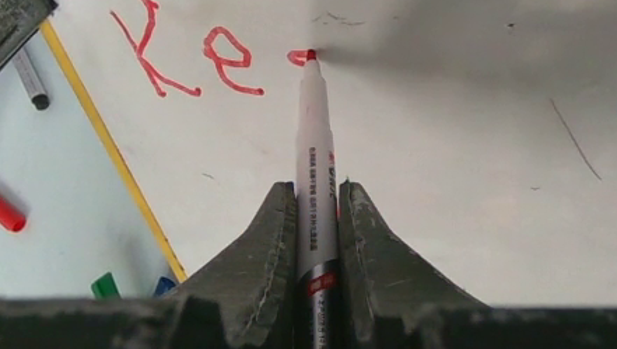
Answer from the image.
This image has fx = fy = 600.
Is the spot at pixel (281,14) less than 30 cm away from where the picture was taken?
1: Yes
2: No
=> 1
Is the spot at pixel (293,67) less than 8.7 cm away from where the picture was taken?
1: Yes
2: No
=> 2
Is the spot at pixel (34,222) less than 60 cm away from where the picture was taken?
1: No
2: Yes
=> 2
Is the spot at pixel (86,272) less than 60 cm away from where the picture was taken?
1: Yes
2: No
=> 1
Is the spot at pixel (37,217) less than 20 cm away from where the picture was taken?
1: Yes
2: No
=> 2
Is the spot at pixel (487,20) less than 9 cm away from where the picture was taken?
1: No
2: Yes
=> 1
How far is the spot at pixel (322,163) from me, looking through this camera?
1: 24.6 cm
2: 14.1 cm
=> 2
Measure the spot at pixel (293,67) to the spot at pixel (487,20), straight line.
1: 6.2 cm
2: 3.4 cm
3: 11.1 cm
=> 1
